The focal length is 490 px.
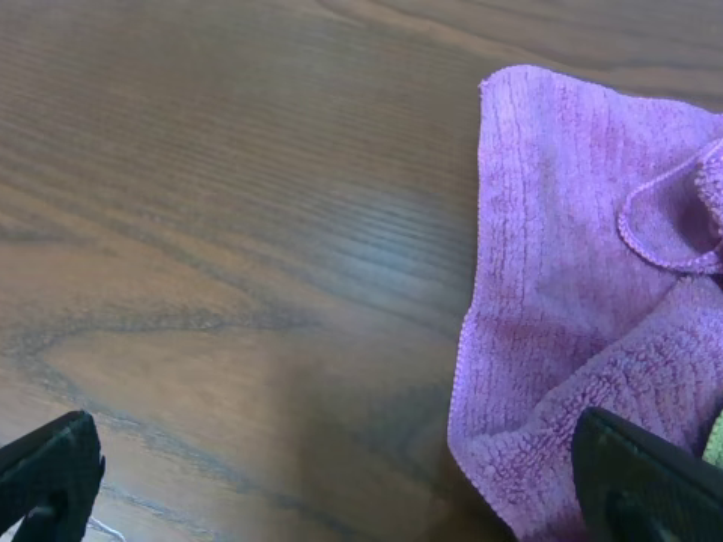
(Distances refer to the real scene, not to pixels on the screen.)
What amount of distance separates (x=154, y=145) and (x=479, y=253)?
0.515 ft

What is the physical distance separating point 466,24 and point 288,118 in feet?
0.420

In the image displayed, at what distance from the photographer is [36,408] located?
167mm

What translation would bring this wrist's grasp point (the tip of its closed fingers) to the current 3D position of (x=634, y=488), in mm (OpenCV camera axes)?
(50, 0, -15)

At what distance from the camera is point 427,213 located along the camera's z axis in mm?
224

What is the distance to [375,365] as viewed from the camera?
0.623 feet

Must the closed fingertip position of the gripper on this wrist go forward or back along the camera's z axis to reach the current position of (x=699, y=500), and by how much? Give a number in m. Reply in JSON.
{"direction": "back", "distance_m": 0.028}

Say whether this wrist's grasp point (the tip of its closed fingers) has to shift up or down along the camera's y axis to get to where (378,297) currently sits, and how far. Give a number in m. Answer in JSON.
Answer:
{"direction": "up", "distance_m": 0.024}

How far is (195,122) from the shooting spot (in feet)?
0.763

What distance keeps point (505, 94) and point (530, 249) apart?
0.088 m

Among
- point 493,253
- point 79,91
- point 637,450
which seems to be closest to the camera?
point 637,450

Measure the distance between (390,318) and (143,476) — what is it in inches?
4.20

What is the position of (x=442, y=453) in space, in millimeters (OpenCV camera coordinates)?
(29, 66, 178)

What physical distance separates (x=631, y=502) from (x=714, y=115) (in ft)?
0.862

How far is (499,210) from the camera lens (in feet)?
0.724

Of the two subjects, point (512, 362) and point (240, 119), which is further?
point (240, 119)

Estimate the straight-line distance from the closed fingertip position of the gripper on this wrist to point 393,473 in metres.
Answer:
0.088

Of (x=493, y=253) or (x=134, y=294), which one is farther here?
(x=493, y=253)

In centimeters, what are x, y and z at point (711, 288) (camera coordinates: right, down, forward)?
(14.1, 0.7, 20.6)

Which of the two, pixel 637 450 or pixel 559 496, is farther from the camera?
pixel 559 496

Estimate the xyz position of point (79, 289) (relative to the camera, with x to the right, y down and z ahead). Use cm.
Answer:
(-11.3, 0.8, 18.8)

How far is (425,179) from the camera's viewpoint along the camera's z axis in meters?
0.233

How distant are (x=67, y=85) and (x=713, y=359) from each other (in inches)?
11.88

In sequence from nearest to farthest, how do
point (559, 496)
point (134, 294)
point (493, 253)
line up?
point (559, 496)
point (134, 294)
point (493, 253)

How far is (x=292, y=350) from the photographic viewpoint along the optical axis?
0.188 m

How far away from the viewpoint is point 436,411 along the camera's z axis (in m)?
0.185

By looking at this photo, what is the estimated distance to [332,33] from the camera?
273 millimetres
